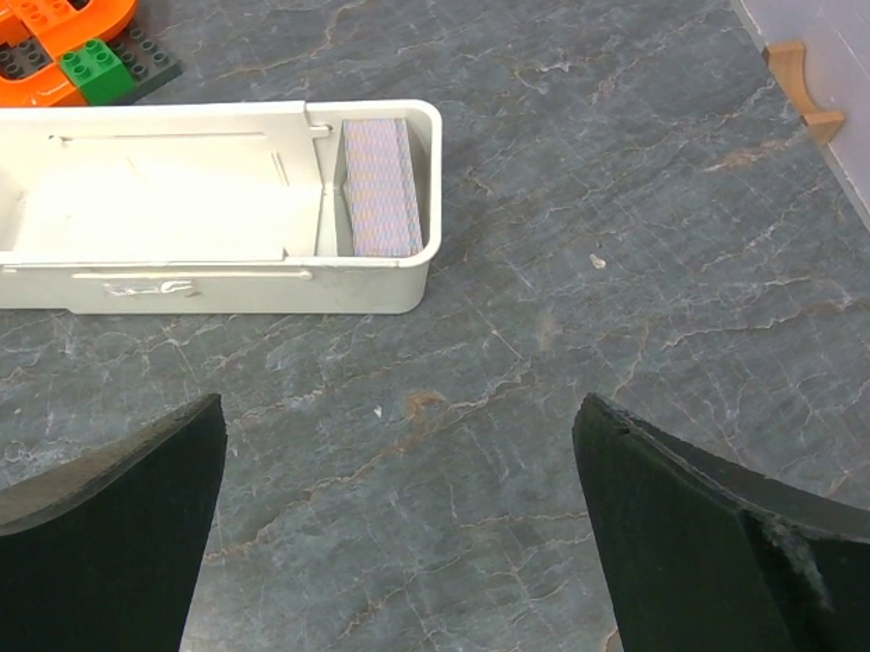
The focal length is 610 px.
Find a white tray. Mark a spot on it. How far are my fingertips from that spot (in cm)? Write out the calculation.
Where the fingertips would meet: pixel (398, 405), depth ≈ 15.0 cm
White tray: pixel (88, 210), depth ≈ 35.9 cm
Forward = object depth − fingertip depth = 35.9 − 15.0 = 20.9 cm
Right of the fingertips ≈ -18.8 cm
Down from the fingertips ≈ -9.3 cm
Distance = √(forward² + right² + down²) = √(20.9² + (-18.8)² + (-9.3)²) = 29.6 cm
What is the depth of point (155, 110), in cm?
31.0
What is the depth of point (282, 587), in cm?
26.9
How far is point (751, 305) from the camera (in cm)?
31.2
